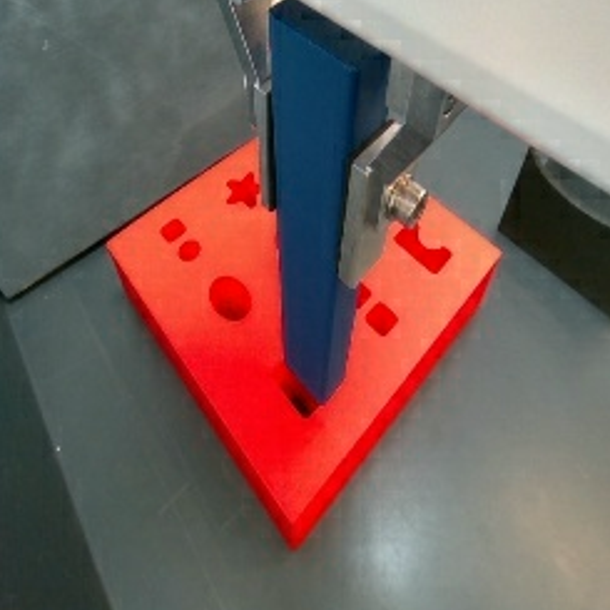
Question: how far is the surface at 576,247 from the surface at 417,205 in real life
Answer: Roughly 31.1 centimeters.

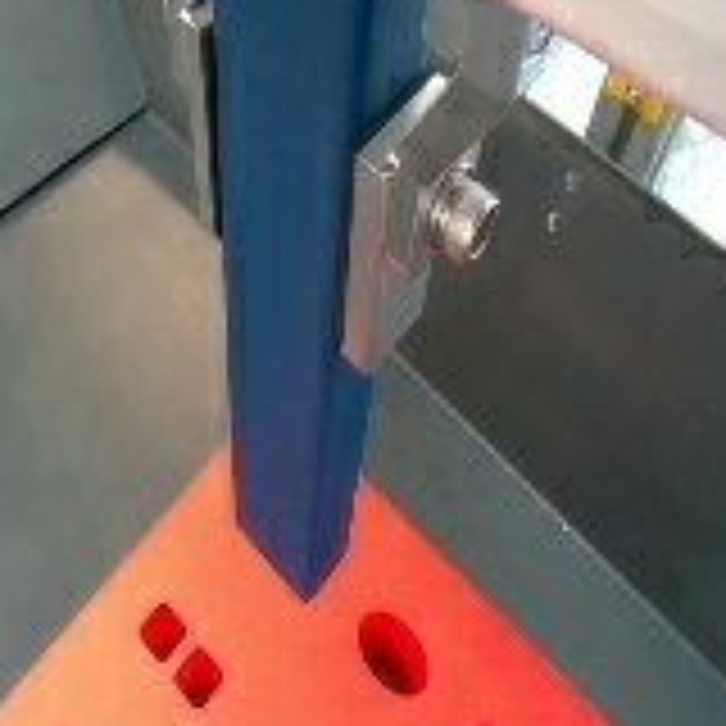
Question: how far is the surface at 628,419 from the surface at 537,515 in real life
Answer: Roughly 7.2 centimeters.

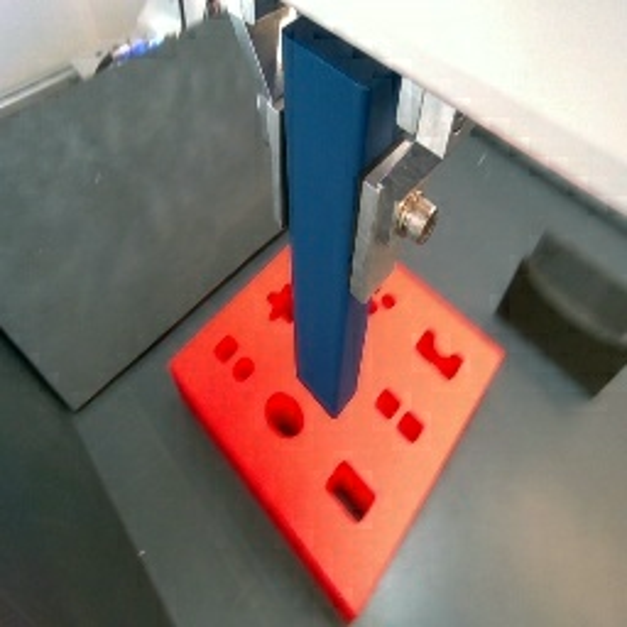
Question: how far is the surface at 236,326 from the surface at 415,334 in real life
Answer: Roughly 17.6 centimeters.

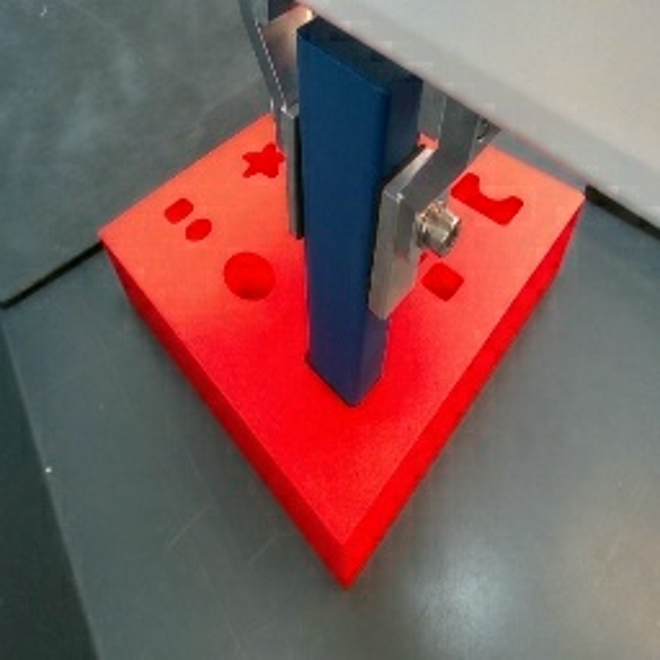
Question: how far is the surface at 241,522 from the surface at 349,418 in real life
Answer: Roughly 7.9 centimeters.

